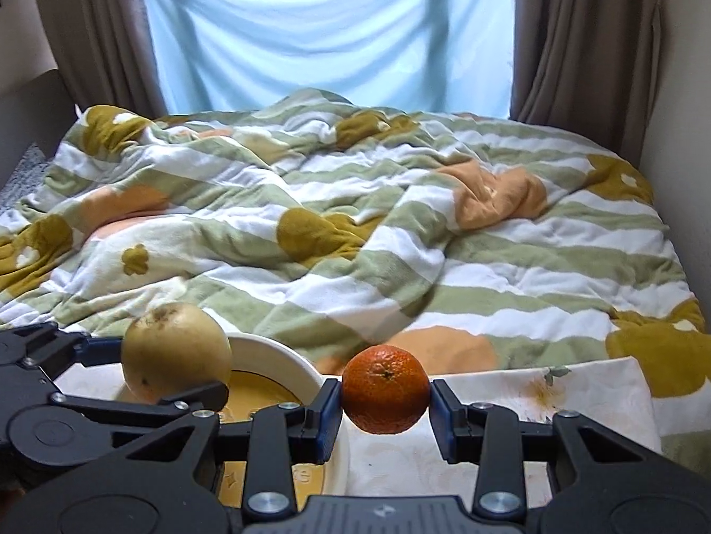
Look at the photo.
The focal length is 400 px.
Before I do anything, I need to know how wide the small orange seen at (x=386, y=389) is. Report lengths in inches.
about 1.2 in
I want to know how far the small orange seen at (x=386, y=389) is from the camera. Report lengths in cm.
about 12.4 cm
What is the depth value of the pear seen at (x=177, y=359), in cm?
about 18.4 cm
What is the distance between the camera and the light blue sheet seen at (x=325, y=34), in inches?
about 41.8 in
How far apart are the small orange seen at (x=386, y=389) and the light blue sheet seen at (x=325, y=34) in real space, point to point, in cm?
about 130.2 cm
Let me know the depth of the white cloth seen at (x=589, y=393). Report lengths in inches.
about 10.2 in
